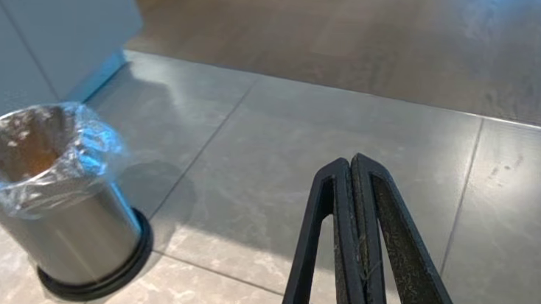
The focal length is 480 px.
### Is it more than 180cm from the camera to the spot at (355, 43)? Reply YES or NO.
NO.

### What's the distance between the spot at (161, 152) and the spot at (326, 30)? Answer in a sentence.
The distance separating the spot at (161, 152) and the spot at (326, 30) is roughly 62.3cm.

### please estimate depth for the spot at (82, 11)
Answer in a sentence.
In camera coordinates, the spot at (82, 11) has a depth of 116.9cm.

### I'd like the distance from the camera to the spot at (326, 30). Answer in a sentence.
From the viewpoint of this photo, the spot at (326, 30) is 141.6cm away.

### Okay, how far behind the spot at (525, 260) does the spot at (161, 152) sit? Answer in a sentence.
The distance from the camera to the spot at (161, 152) exceeds that to the spot at (525, 260) by 34.0cm.

### i need the depth for the spot at (60, 73)
Answer in a sentence.
The spot at (60, 73) appears at a camera distance of 115.7cm.

